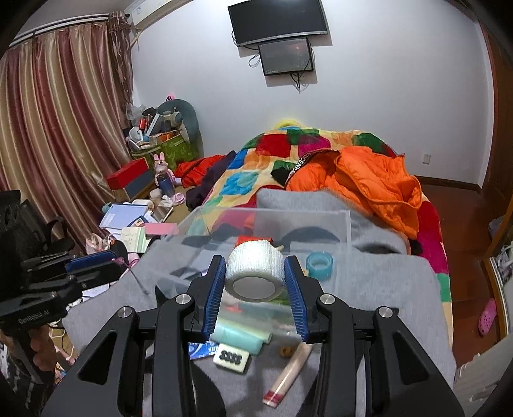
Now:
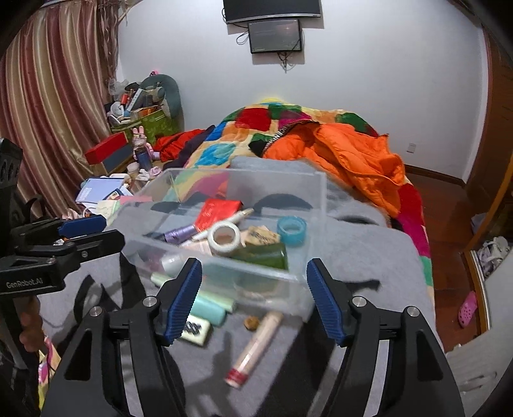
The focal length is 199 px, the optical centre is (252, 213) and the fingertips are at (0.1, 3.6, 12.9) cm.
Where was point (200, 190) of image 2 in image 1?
[228, 222]
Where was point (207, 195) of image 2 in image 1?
[235, 227]
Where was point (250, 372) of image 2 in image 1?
[285, 393]
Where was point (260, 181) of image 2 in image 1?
[287, 216]
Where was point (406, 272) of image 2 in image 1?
[423, 296]
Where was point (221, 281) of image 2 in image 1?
[257, 315]
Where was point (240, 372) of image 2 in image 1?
[277, 394]
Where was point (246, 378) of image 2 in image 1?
[281, 398]
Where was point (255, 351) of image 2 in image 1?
[289, 375]
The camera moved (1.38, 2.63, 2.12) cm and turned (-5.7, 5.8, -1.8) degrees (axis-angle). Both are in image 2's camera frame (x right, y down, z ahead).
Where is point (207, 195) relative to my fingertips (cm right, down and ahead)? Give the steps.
Same point in image 1: (235, 227)
Lens distortion: too large to triangulate
Estimated depth ≈ 31.7 cm
Right of the camera = (x − centre x) × depth ÷ focal length = (207 − 252) × 31.7 ÷ 199 = -7.2 cm
Down from the camera = (y − centre y) × depth ÷ focal length = (195 − 213) × 31.7 ÷ 199 = -2.9 cm
From the fingertips = (right, down, depth) − fingertips = (-7.2, -2.9, 31.7) − (0.1, 3.6, 12.9) = (-7.3, -6.5, 18.8) cm
If I closed now, would that point be between the fingertips? no
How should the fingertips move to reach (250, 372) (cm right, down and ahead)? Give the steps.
Same point in image 1: (285, 393)
Lens distortion: too large to triangulate
Estimated depth ≈ 12.7 cm
Right of the camera ≈ -0.2 cm
Down from the camera ≈ 13.4 cm
From the fingertips = (right, down, depth) − fingertips = (-0.2, 13.4, 12.7) − (0.1, 3.6, 12.9) = (-0.3, 9.8, -0.2) cm
If I closed now, would that point be between the fingertips? no
